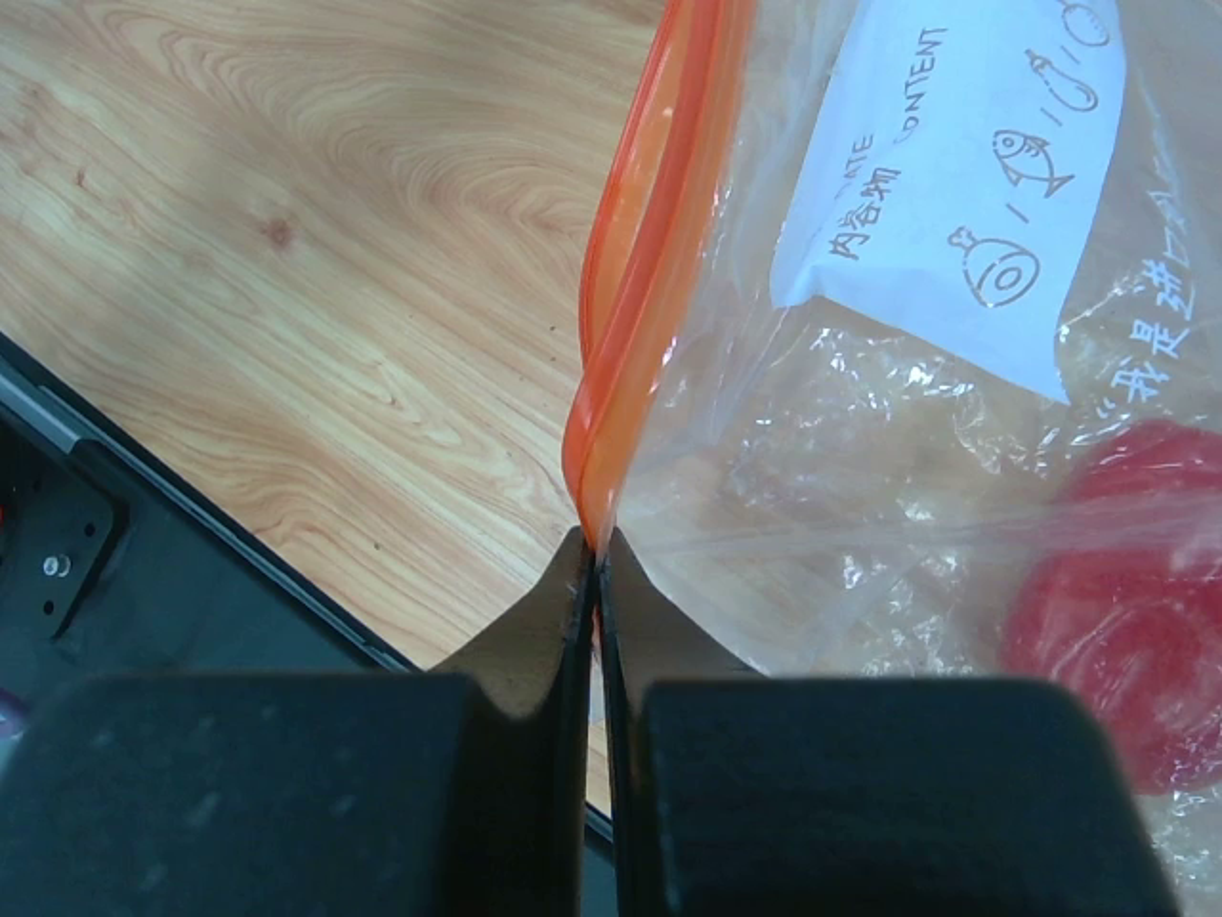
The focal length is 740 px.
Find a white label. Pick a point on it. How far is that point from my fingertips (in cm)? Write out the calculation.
Where the fingertips would meet: pixel (597, 556), depth ≈ 14.9 cm
White label: pixel (944, 205), depth ≈ 25.3 cm
Ahead = object depth − fingertip depth = 25.3 − 14.9 = 10.4 cm
Right of the fingertips ≈ 11.9 cm
Down from the fingertips ≈ -10.6 cm
Distance = √(ahead² + right² + down²) = √(10.4² + 11.9² + (-10.6)²) = 19.0 cm
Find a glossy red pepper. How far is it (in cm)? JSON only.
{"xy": [1117, 612], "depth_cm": 22.2}
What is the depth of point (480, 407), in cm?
28.6
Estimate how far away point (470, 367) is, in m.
0.289
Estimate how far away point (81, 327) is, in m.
0.356
